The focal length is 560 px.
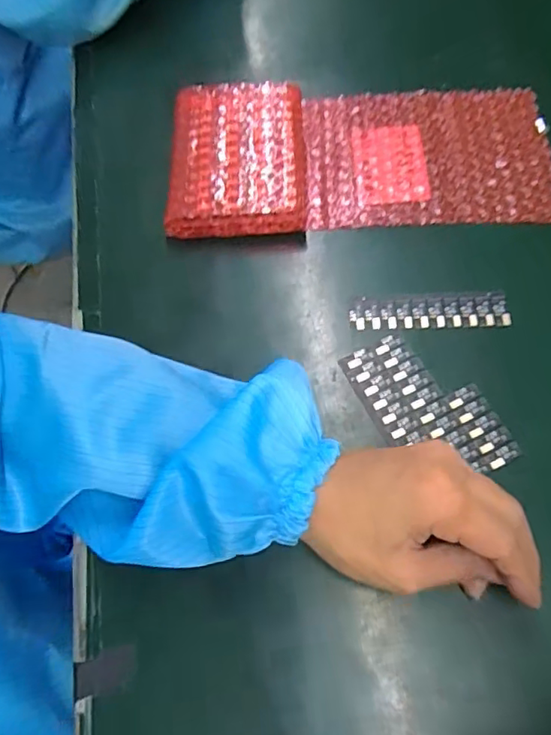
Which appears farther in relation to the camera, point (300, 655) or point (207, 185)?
point (207, 185)

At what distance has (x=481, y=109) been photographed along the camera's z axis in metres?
0.428

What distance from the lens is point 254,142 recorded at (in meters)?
0.396

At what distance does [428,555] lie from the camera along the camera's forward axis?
0.270m

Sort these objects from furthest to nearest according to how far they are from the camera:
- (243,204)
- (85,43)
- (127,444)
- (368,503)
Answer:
(85,43), (243,204), (127,444), (368,503)

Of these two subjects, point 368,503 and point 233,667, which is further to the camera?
point 233,667

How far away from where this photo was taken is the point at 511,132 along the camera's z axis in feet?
1.362

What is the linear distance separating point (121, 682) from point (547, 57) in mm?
1787

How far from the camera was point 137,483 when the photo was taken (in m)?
0.282

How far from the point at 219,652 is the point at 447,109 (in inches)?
15.99

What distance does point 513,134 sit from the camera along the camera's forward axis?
0.414 meters

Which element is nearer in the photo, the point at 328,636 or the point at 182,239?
the point at 328,636

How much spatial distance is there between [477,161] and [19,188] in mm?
528

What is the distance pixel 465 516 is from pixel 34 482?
0.219 metres

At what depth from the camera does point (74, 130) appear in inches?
17.74

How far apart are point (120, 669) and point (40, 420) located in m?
0.137

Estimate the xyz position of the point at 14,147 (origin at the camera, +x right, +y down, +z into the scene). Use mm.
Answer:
(-300, -253, 634)

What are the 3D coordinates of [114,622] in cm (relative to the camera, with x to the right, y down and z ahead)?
(-8.7, 13.8, 30.3)

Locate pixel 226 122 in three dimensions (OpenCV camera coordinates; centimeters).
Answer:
(-3.6, -18.0, 40.8)

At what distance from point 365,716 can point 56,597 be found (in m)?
0.277

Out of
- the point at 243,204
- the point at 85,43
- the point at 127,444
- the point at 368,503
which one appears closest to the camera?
the point at 368,503

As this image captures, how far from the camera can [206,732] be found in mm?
282

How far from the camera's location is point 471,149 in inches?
16.23
